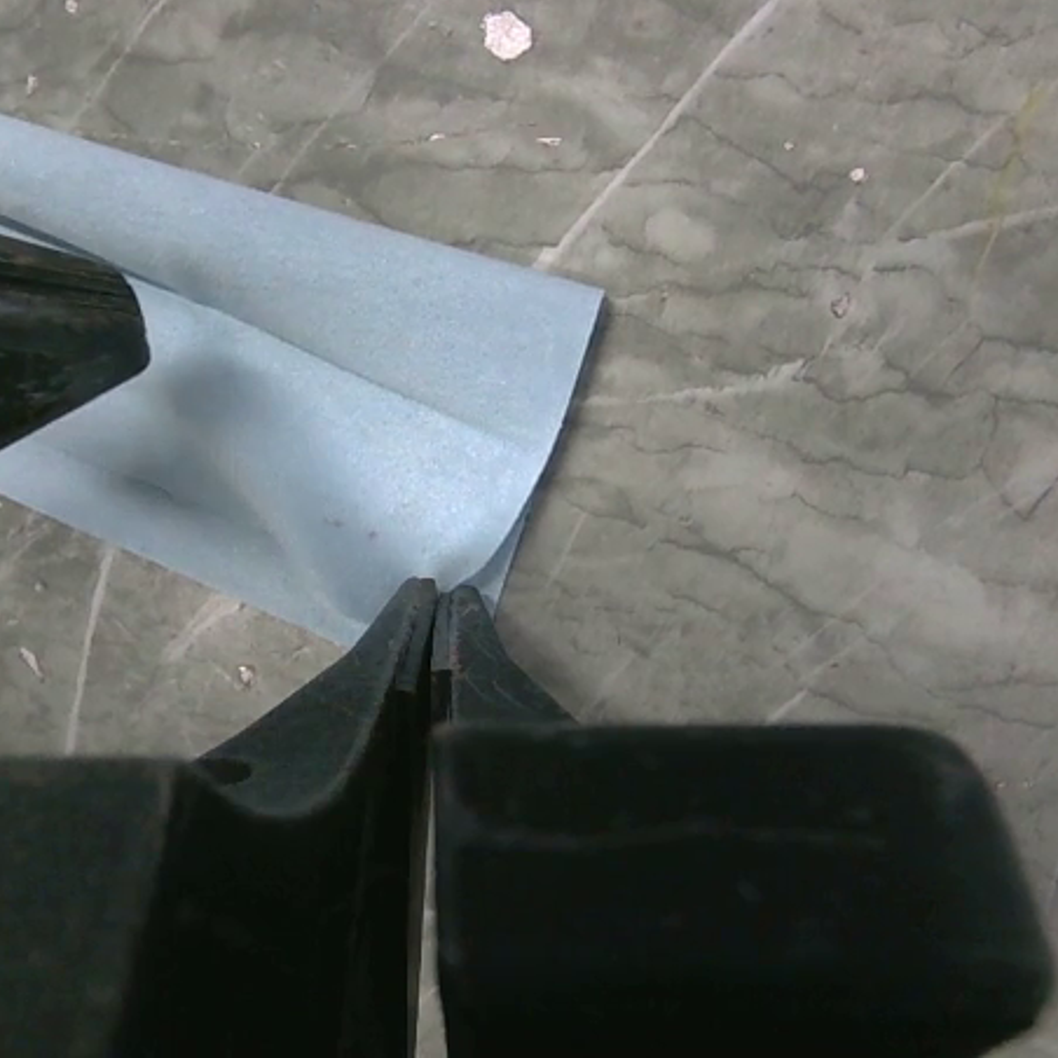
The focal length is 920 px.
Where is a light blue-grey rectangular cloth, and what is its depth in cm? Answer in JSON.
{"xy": [342, 420], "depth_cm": 15.2}
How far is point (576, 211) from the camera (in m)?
0.139
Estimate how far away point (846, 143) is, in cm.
12.9
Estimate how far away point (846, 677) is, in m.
0.140
